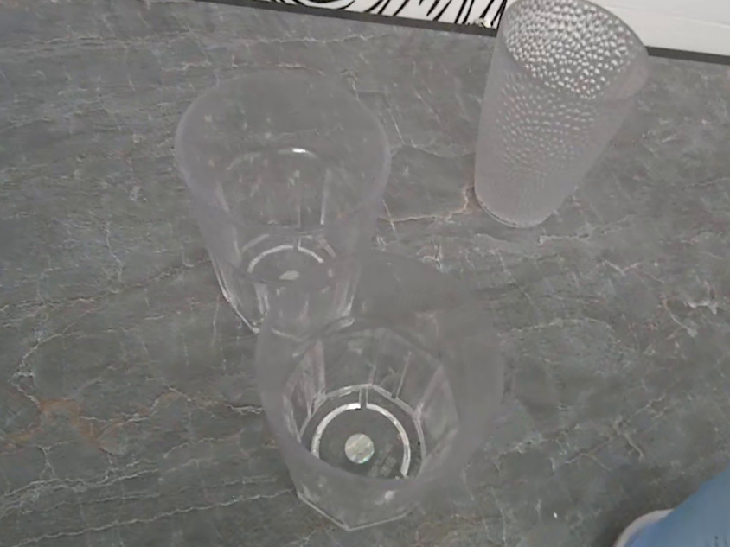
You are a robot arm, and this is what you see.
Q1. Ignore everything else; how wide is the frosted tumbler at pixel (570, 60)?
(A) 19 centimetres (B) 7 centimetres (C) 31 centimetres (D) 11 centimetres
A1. B

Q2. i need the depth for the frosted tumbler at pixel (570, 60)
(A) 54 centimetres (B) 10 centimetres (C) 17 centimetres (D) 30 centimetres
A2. D

